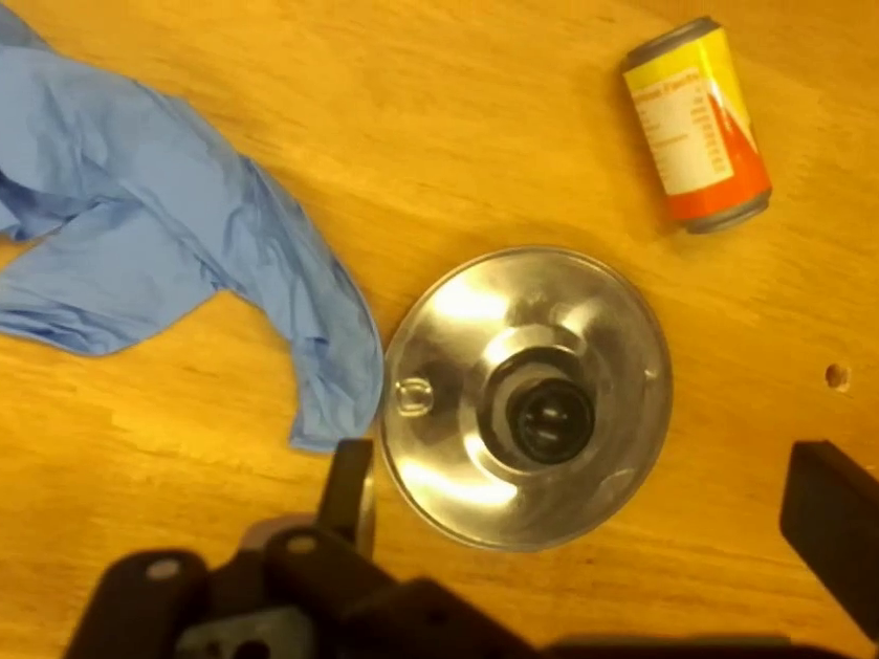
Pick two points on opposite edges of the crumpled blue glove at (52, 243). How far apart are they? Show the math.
Physical span ~ 7.4 cm
Edge pixels: (5, 333), (139, 83)
Apparent span = sqrt((139 - 5)**2 + (333 - 83)**2) = 284 px
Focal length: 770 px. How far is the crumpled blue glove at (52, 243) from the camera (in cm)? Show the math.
Depth = focal length * physical span / apparent span = 770 * 7.4 / 284 = 20.1 cm
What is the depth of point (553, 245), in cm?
23.6
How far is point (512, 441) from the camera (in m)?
0.218
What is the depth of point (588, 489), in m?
0.242
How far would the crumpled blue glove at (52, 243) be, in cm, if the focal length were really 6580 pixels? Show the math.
Depth = focal length * physical span / apparent span = 6580 * 7.4 / 284 = 171.5 cm
